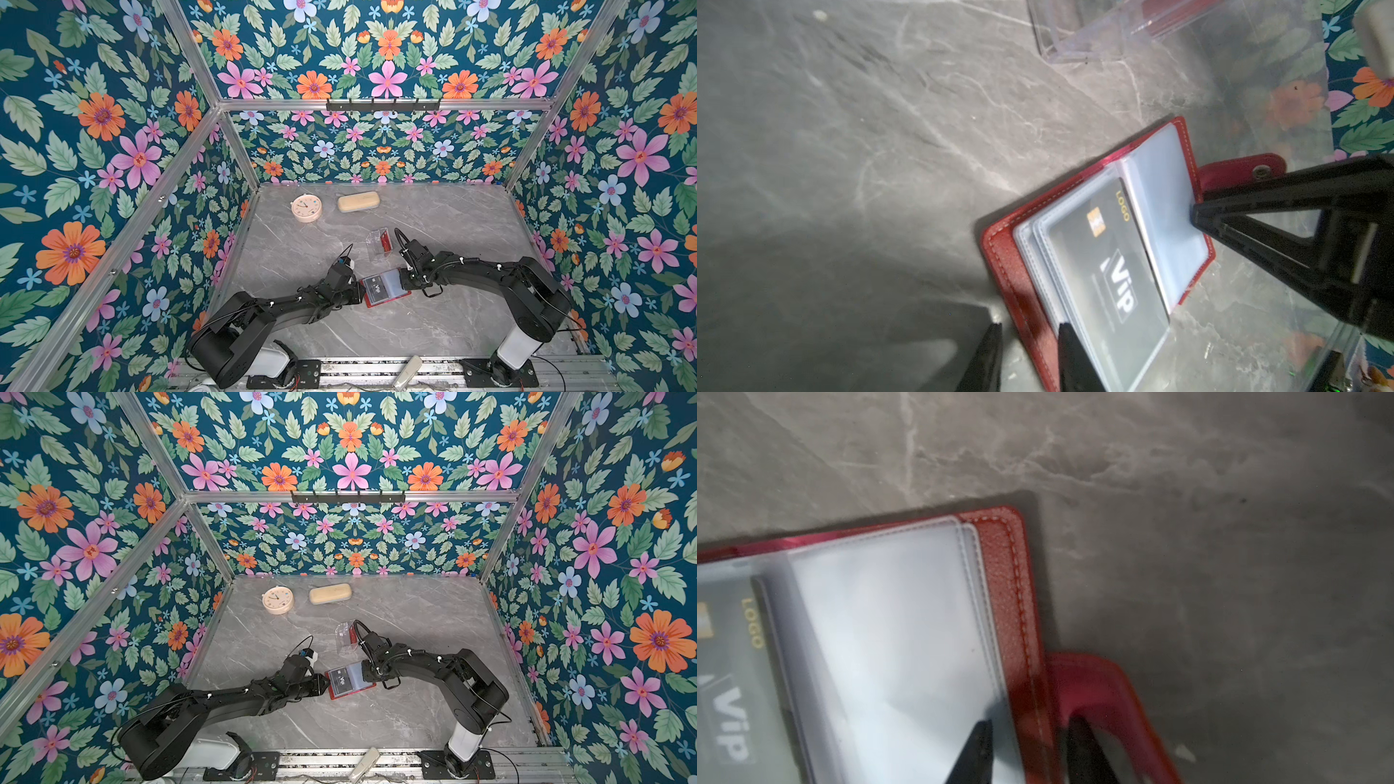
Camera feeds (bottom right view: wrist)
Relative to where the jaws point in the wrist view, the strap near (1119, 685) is 0.6 inches up.
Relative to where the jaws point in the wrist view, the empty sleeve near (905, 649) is 0.7 inches up.
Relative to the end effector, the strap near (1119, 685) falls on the right.
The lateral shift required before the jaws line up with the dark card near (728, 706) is 3.8 inches to the left.
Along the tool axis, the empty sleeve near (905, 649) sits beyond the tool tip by 0.6 inches.
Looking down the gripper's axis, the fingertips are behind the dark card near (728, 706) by 0.5 inches.
